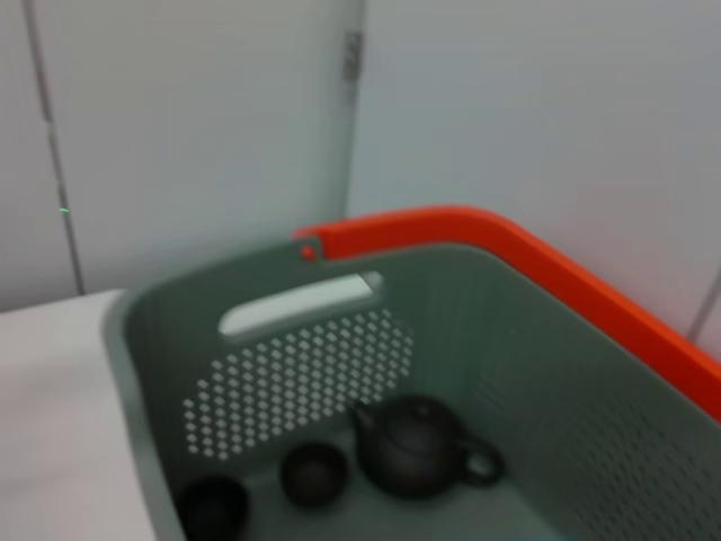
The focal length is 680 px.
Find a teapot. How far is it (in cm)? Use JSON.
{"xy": [414, 448], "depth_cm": 46.1}
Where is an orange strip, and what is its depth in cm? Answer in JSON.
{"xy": [655, 343], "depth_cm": 35.7}
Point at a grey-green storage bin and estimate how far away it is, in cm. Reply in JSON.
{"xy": [597, 402], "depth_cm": 39.2}
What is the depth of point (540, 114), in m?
0.449
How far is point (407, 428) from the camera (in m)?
0.469
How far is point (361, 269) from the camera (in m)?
0.426
